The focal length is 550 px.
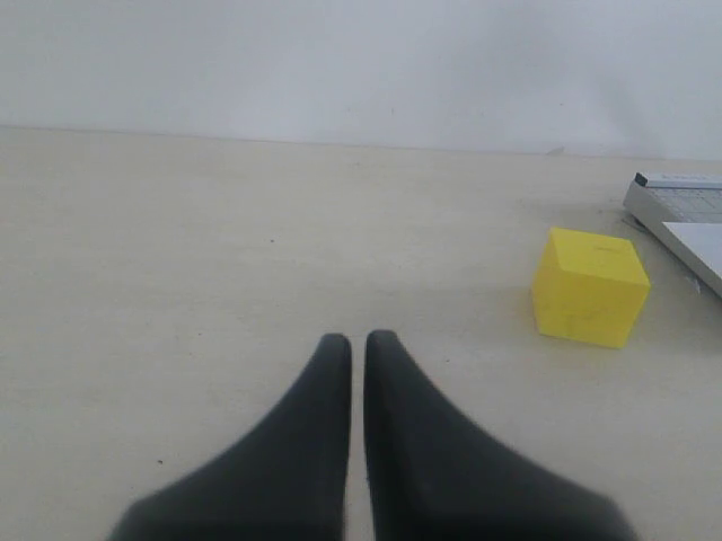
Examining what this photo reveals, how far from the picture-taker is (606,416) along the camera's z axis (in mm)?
360

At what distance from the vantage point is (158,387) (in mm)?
335

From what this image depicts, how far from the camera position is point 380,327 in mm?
405

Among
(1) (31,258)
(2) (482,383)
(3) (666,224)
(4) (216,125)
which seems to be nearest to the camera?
(2) (482,383)

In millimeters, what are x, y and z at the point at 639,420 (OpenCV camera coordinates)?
(180, 113, 361)

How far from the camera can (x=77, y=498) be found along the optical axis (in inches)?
10.69

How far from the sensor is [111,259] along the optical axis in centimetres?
43.4

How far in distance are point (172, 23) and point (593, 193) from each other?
514 millimetres

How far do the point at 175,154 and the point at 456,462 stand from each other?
589 millimetres

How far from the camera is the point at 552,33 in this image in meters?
0.647

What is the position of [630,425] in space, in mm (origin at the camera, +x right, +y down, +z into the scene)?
(172, 115, 356)

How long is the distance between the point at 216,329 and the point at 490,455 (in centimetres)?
33.3

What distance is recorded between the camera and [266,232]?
494 millimetres

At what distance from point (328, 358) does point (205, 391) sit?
0.818 feet

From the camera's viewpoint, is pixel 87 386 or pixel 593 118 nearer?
pixel 87 386

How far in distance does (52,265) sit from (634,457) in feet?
1.372

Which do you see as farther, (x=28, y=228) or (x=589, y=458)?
(x=28, y=228)

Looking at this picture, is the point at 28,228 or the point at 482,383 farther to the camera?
the point at 28,228

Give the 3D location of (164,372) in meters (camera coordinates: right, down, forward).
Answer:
(-0.121, 0.079, 0.345)

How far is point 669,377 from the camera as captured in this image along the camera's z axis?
0.401 m

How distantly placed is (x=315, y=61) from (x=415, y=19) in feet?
0.401

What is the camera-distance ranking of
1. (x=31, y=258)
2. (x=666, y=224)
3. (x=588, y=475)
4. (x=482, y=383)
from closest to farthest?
1. (x=588, y=475)
2. (x=482, y=383)
3. (x=31, y=258)
4. (x=666, y=224)

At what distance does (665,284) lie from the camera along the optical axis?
505mm
